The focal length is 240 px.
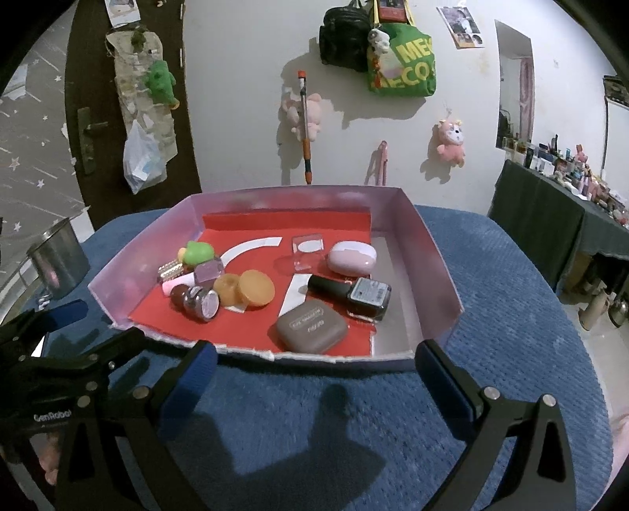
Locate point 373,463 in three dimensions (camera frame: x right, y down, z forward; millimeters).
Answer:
(37, 119, 113)

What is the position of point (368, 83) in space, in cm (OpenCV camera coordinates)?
(24.2, -85.0, 81.6)

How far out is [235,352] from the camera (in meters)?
0.146

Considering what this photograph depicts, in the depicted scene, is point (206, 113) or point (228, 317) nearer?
point (228, 317)

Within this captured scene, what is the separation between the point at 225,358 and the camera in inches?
7.10

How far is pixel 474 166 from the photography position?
1049mm

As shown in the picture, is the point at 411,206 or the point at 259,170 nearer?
the point at 411,206

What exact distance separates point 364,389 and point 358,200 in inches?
9.25

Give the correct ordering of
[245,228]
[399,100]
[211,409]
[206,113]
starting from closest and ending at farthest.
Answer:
[211,409]
[245,228]
[399,100]
[206,113]

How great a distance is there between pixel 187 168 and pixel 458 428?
1.477 meters

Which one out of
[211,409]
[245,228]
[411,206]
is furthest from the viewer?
[245,228]

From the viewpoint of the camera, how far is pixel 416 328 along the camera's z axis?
197 millimetres

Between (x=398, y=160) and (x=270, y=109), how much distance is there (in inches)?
28.25

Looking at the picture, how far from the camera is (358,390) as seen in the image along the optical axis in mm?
157

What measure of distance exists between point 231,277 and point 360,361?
0.158 m

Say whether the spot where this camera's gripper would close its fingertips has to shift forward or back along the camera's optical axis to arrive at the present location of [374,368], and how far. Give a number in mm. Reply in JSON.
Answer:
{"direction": "forward", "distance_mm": 29}

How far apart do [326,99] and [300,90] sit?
0.137 metres

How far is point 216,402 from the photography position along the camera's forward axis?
15.1 centimetres

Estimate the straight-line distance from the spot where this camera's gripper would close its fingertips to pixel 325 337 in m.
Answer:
0.047

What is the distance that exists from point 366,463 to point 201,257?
10.30 inches

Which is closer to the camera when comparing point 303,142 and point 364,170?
point 303,142

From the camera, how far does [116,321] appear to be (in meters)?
0.191

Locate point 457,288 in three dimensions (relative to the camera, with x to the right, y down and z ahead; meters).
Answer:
(0.158, 0.017, 0.234)

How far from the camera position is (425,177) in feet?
3.777

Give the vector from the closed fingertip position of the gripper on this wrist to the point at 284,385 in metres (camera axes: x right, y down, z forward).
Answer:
(-0.023, 0.046, 0.034)

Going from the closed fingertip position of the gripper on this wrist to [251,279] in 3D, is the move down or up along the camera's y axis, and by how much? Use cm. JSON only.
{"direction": "up", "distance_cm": 3.0}

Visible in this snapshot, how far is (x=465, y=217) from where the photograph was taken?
1.250 ft
